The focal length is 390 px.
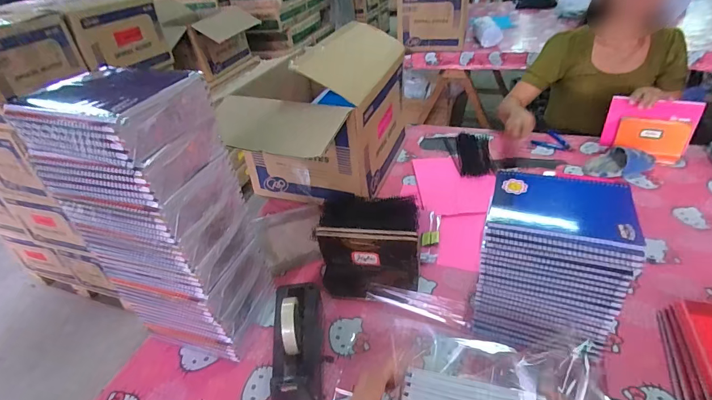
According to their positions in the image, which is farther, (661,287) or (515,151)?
(515,151)

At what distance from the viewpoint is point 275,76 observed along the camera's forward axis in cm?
113.8

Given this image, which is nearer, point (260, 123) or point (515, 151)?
point (260, 123)

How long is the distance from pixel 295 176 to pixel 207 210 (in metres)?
0.514

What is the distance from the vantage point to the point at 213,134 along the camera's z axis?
57.8 centimetres

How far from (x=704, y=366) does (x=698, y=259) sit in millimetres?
310

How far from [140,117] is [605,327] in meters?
0.710

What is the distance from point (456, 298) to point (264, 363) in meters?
0.386

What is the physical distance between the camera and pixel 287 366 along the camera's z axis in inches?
24.56

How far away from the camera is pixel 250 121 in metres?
0.830

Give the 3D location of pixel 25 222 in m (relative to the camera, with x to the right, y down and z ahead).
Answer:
(-1.652, 0.111, 1.946)

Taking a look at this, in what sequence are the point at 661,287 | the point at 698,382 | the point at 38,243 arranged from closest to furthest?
the point at 698,382
the point at 661,287
the point at 38,243

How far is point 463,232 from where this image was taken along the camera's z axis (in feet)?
3.005

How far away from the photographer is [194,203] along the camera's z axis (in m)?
0.553

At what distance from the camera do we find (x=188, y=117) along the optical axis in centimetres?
51.9

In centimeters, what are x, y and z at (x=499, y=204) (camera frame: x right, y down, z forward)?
(22.9, 0.7, 62.9)

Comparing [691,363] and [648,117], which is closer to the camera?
[691,363]

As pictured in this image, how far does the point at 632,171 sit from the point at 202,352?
3.690 ft

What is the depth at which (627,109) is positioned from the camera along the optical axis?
109.8 centimetres

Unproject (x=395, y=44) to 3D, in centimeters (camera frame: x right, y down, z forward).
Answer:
(11.0, -43.9, 110.9)

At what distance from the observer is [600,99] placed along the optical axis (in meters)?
1.310

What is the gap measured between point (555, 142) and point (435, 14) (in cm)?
118.3

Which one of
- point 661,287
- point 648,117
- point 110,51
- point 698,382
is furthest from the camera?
point 110,51
